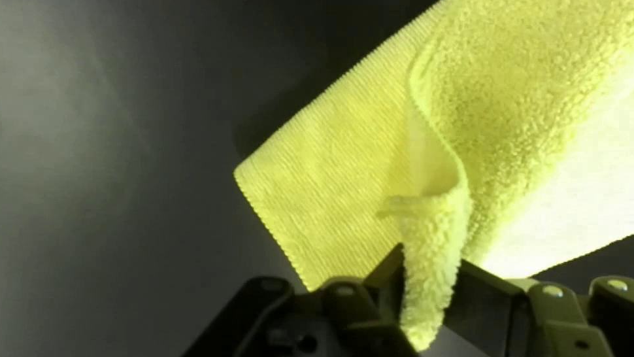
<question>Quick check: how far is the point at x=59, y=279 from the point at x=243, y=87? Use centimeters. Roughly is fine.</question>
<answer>Around 16 centimeters.</answer>
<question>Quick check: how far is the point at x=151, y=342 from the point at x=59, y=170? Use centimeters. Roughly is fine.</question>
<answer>Around 13 centimeters.</answer>
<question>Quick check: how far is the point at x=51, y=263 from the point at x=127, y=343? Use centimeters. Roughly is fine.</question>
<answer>Around 7 centimeters.</answer>
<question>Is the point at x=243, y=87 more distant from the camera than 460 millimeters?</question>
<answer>Nope.</answer>
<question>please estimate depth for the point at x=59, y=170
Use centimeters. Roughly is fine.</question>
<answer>Close to 25 centimeters.</answer>
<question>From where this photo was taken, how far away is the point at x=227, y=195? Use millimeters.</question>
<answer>About 250 millimeters.</answer>
